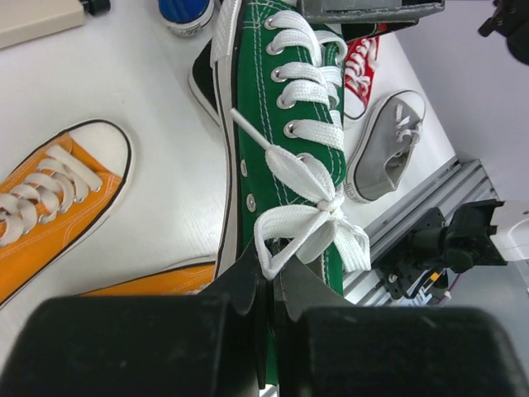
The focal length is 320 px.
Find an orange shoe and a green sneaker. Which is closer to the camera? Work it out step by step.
Orange shoe: pixel (63, 190), depth ≈ 27.7 cm
Green sneaker: pixel (276, 64), depth ≈ 15.3 cm
Comparison: 15.3 < 27.7
Closer: green sneaker
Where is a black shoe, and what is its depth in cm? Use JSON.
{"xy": [201, 74], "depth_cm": 38.5}
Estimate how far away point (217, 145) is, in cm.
41.7
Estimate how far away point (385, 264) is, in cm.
50.2
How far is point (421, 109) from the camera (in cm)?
56.7
